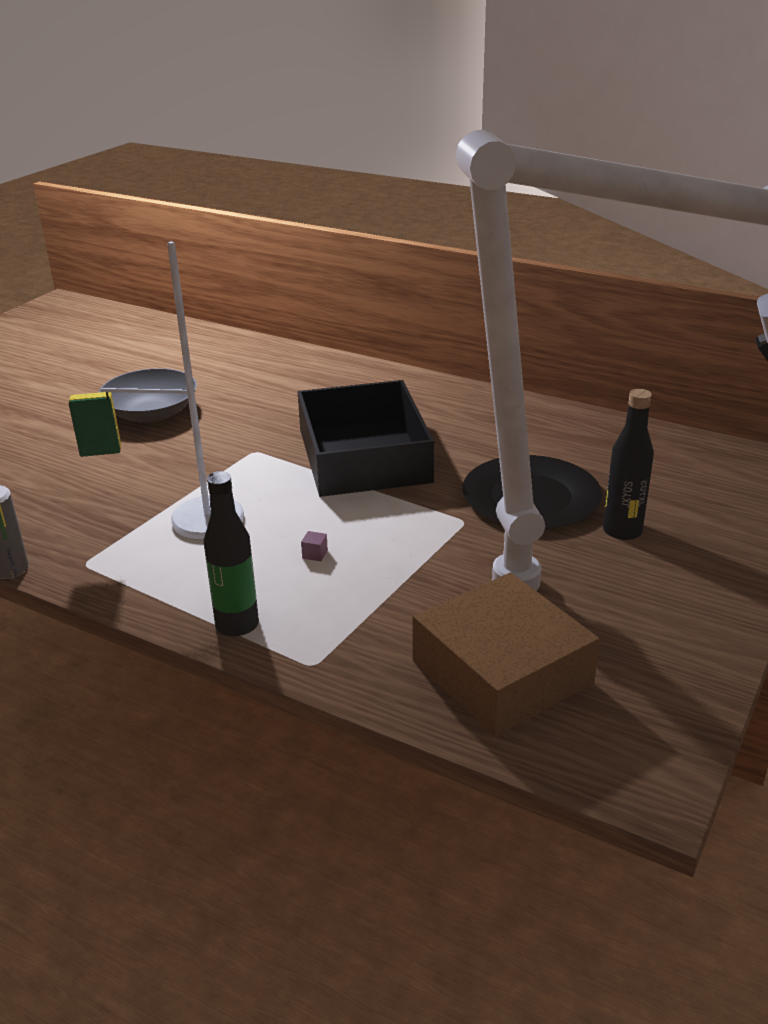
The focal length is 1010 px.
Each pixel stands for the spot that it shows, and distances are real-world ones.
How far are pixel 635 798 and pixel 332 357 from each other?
1.25 metres

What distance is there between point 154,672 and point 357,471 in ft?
3.59

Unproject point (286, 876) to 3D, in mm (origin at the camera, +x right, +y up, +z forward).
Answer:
(-191, -713, 1985)

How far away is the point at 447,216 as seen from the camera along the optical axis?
5585 mm

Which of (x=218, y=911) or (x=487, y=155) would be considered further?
(x=218, y=911)

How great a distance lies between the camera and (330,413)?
6.030 feet

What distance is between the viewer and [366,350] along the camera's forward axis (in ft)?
6.94

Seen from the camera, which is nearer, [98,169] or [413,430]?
[413,430]

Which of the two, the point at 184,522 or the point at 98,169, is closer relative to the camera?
the point at 184,522

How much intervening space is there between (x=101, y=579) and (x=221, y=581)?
0.849 ft

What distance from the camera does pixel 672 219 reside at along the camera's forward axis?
16.501 feet

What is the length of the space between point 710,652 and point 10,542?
97.7cm

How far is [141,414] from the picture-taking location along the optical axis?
1828 millimetres

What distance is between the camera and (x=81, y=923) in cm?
190.5

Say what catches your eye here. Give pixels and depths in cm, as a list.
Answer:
- bottle (630, 472): 147.4 cm

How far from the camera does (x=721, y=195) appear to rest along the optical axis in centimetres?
115.4

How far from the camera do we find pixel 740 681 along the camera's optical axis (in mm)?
1272

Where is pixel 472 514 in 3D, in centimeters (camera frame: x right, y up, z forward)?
(14.0, -0.4, 160.4)
